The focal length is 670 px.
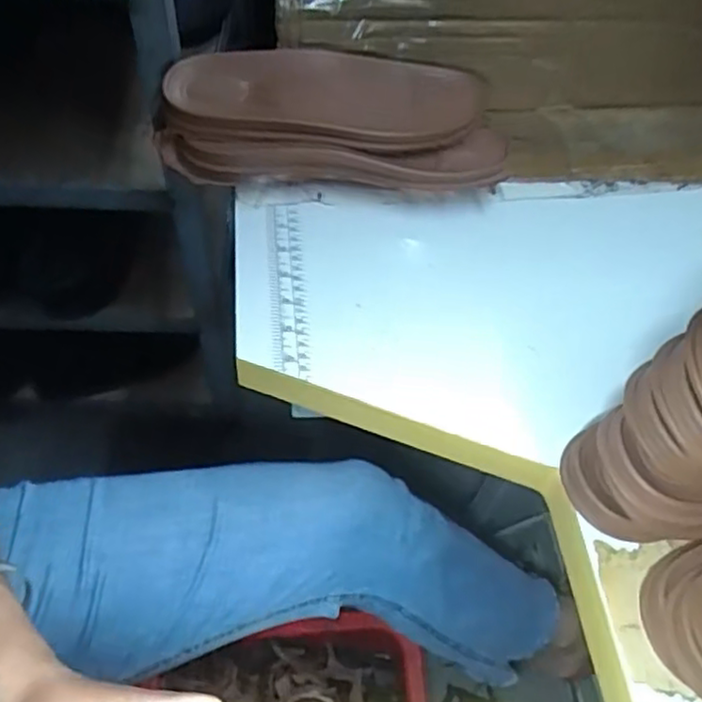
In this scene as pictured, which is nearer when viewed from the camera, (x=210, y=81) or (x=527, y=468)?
(x=527, y=468)

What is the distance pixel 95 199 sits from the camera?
727 millimetres

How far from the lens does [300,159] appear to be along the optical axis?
53.2cm

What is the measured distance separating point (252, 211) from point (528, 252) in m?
0.25

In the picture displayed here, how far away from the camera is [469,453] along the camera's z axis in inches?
17.81

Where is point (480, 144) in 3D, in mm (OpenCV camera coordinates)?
(106, -170, 551)

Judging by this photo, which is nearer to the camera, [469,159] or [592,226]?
[469,159]

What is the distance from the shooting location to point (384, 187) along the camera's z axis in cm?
55.2

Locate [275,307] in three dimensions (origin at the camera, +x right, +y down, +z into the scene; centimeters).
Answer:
(-5.7, -3.3, 50.1)

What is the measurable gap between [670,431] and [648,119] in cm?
41.9

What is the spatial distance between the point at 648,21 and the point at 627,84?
0.06m

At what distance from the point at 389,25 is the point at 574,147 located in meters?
0.20

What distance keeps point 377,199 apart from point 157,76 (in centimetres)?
22.9

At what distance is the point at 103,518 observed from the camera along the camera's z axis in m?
0.51

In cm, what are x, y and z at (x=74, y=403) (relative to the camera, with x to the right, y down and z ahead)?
(-48.6, 9.2, 116.3)

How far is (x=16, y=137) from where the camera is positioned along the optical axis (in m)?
0.69

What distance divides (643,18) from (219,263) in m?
0.53

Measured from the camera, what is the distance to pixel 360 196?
563 millimetres

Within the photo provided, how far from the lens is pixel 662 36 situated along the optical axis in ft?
2.08

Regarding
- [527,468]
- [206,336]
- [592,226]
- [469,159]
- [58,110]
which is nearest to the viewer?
[527,468]

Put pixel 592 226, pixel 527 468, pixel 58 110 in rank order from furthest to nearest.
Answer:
pixel 58 110 > pixel 592 226 > pixel 527 468

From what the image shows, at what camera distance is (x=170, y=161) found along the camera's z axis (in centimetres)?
56.2
